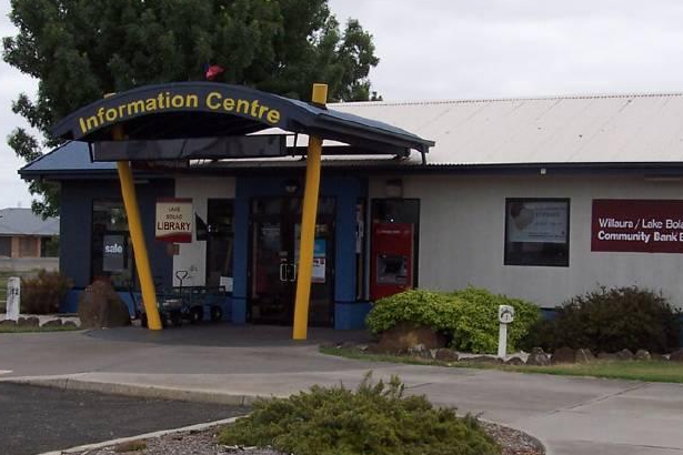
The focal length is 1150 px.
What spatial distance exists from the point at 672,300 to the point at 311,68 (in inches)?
802

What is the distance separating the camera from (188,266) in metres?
24.9

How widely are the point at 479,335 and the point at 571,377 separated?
11.0ft

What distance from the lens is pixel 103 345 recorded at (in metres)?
19.6

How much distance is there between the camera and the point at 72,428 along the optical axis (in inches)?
460

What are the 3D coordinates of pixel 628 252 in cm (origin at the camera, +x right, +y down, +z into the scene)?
(513, 45, 2064)

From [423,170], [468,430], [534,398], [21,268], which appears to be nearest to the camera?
[468,430]

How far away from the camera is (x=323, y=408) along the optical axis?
9.90 m

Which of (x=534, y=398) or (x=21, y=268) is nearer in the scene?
(x=534, y=398)

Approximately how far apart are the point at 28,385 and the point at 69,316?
35.8 ft

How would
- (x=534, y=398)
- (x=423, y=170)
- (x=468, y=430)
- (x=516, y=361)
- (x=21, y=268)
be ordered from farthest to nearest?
(x=21, y=268) → (x=423, y=170) → (x=516, y=361) → (x=534, y=398) → (x=468, y=430)

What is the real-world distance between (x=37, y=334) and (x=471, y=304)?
26.9 ft

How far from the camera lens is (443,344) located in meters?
19.3

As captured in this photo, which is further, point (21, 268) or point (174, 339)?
point (21, 268)

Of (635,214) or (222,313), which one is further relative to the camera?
(222,313)

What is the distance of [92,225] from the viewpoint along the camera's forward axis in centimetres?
2630

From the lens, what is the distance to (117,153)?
20.8m

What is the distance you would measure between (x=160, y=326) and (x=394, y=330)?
18.1 ft

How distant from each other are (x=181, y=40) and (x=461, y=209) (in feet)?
51.0

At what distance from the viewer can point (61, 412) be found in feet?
42.3

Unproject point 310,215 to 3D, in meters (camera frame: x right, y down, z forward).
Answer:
(-0.54, -0.20, 20.08)

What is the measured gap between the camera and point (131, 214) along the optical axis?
862 inches

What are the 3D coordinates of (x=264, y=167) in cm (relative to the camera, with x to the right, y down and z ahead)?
(-153, -121, 2302)
